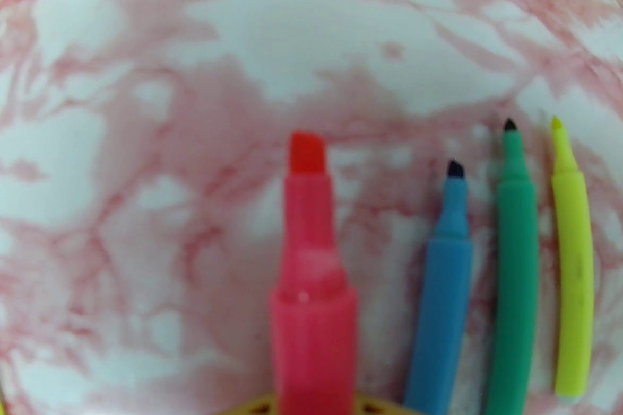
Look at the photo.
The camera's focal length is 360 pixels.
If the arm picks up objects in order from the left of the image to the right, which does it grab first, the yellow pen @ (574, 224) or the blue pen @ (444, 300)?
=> the blue pen
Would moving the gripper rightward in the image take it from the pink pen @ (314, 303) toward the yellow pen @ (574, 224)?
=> yes
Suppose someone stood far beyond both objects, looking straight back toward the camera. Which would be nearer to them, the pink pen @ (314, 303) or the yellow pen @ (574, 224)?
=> the yellow pen
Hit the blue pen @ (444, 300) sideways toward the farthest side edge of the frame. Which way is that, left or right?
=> left
